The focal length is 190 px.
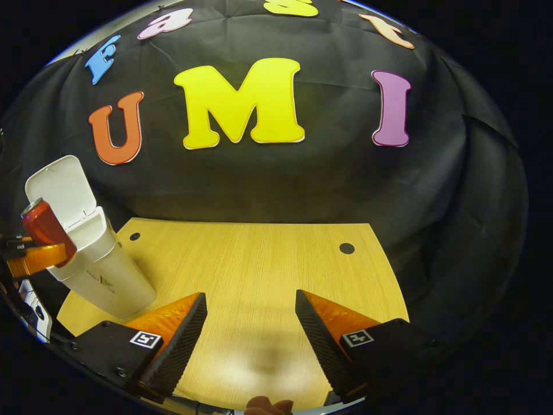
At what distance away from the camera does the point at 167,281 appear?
465 mm

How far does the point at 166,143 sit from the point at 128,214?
497 millimetres

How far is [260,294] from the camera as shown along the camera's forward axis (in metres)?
0.456

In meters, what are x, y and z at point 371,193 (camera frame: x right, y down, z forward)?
(0.348, -0.060, 0.615)

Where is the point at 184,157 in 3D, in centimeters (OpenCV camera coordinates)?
(-29.2, -19.0, 53.1)

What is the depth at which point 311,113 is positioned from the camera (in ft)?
1.487

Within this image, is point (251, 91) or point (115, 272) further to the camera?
point (251, 91)

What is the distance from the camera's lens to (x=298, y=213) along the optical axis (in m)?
0.695

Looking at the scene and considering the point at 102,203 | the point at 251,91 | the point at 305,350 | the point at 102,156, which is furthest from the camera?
the point at 102,203

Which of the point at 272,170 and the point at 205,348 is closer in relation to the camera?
the point at 205,348

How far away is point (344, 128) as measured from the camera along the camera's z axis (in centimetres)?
47.4

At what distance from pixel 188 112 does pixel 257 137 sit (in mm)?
232

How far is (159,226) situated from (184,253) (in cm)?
25.4

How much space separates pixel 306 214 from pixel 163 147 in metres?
0.581

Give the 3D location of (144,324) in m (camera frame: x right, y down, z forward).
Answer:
(-0.079, 0.083, 0.070)

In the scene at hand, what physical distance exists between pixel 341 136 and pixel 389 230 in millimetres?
517

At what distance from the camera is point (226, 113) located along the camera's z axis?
0.452 meters

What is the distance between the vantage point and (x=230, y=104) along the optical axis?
0.435m

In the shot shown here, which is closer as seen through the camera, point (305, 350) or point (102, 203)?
point (305, 350)

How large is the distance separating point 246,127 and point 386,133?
43.3cm

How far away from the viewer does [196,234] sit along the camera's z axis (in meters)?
0.678

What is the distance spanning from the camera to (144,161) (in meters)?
0.530

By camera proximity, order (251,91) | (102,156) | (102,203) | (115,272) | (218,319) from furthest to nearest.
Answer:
(102,203) → (102,156) → (251,91) → (218,319) → (115,272)
